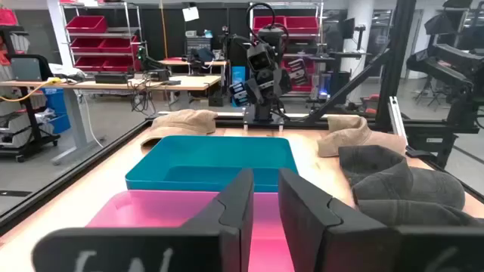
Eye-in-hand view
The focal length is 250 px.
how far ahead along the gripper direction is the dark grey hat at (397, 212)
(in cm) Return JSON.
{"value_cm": 17.0}
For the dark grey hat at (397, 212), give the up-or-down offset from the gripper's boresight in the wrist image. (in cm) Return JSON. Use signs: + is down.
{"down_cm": 14.5}
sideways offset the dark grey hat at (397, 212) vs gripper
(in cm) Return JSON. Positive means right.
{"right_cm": 19.0}
